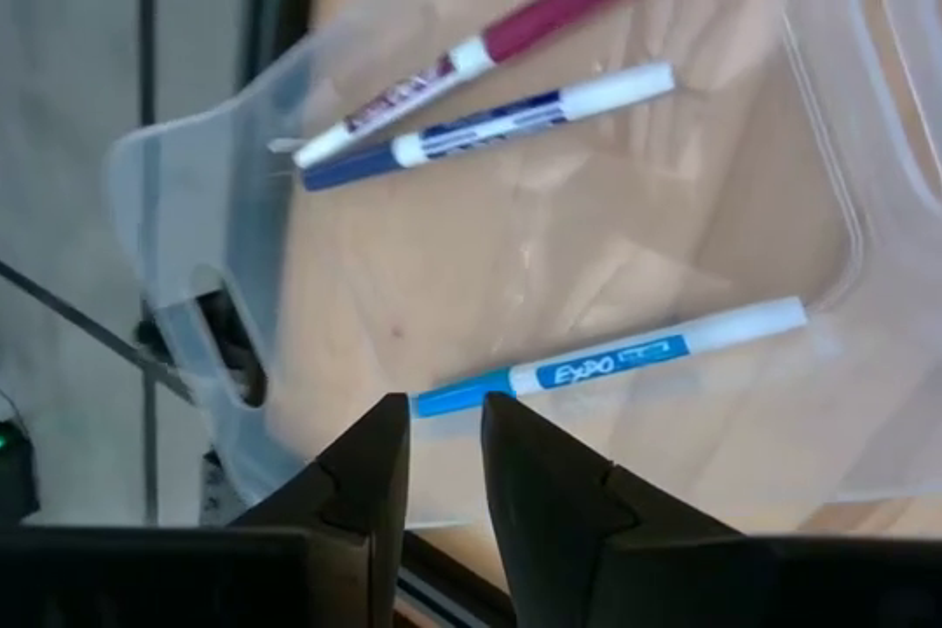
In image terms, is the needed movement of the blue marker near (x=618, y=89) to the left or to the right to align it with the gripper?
Left

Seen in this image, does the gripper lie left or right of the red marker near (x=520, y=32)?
Left

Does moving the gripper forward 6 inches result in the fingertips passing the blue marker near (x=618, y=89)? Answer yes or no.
Yes

